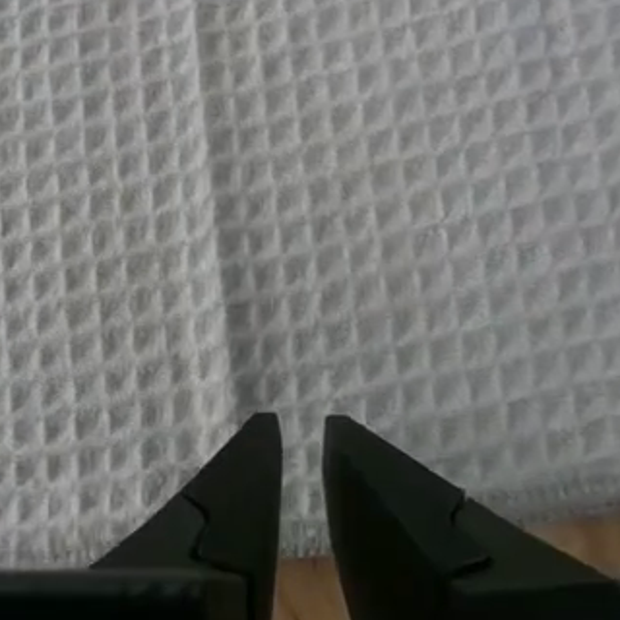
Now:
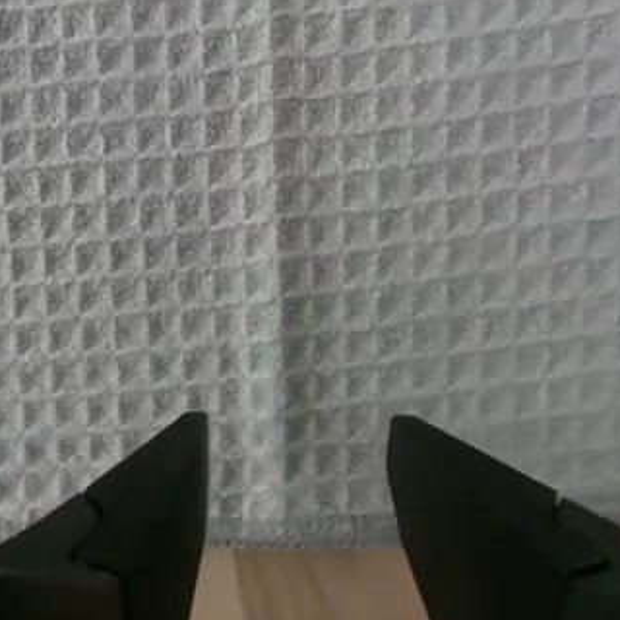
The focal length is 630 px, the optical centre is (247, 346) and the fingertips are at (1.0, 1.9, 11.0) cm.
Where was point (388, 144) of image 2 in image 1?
[314, 159]
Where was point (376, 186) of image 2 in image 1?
[307, 196]
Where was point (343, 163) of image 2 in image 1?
[275, 179]
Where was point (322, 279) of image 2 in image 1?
[264, 283]
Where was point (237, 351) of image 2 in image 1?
[187, 361]
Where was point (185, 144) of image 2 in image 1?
[130, 176]
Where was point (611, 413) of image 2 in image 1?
[570, 392]
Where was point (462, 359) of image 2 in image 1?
[409, 349]
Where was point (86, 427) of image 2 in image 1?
[43, 447]
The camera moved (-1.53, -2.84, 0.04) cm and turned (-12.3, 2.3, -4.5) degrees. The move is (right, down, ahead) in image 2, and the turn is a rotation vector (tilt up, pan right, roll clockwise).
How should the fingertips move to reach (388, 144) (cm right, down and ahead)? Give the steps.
In image 1: (314, 159)
Lens distortion: small
Without the rotation = (314, 159) rotated by (12.3, -2.3, 4.5) degrees = (315, 6)
Parallax in y = 6 − 144 = -138 px
Pixels from centre = 6 − 346 = -340 px
Depth = (focal length × move down − pixels from centre × move ahead) ÷ parallax = (630 × (-2.84) − (-340) × 0.04) ÷ (-138) = (-1789.2 − (-13.6)) ÷ (-138) = -1775.6 ÷ (-138) = 12.9 cm
Right of the camera = (x − centre x) × depth ÷ focal length = (388 − 247) × 12.9 ÷ 630 = 2.9 cm
Down from the camera = (y − centre y) × depth ÷ focal length = (144 − 346) × 12.9 ÷ 630 = -4.1 cm
From the fingertips = (right, down, depth) − fingertips = (2.9, -4.1, 12.9) − (1.0, 1.9, 11.0) = (1.9, -6.0, 1.9) cm
Would closing now pinch that exact spot? no
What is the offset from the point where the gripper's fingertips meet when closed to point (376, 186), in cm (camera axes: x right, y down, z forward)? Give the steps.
In image 1: (307, 196)
Lens distortion: small
Without the rotation = (307, 196) rotated by (12.3, -2.3, 4.5) degrees = (303, 49)
Parallax in y = 49 − 186 = -137 px
Pixels from centre = 49 − 346 = -297 px
Depth = (focal length × move down − pixels from centre × move ahead) ÷ parallax = (630 × (-2.84) − (-297) × 0.04) ÷ (-137) = (-1789.2 − (-11.88)) ÷ (-137) = -1777.32 ÷ (-137) = 13.0 cm
Right of the camera = (x − centre x) × depth ÷ focal length = (376 − 247) × 13.0 ÷ 630 = 2.7 cm
Down from the camera = (y − centre y) × depth ÷ focal length = (186 − 346) × 13.0 ÷ 630 = -3.3 cm
From the fingertips = (right, down, depth) − fingertips = (2.7, -3.3, 13.0) − (1.0, 1.9, 11.0) = (1.7, -5.2, 2.0) cm
Would closing now pinch that exact spot? no
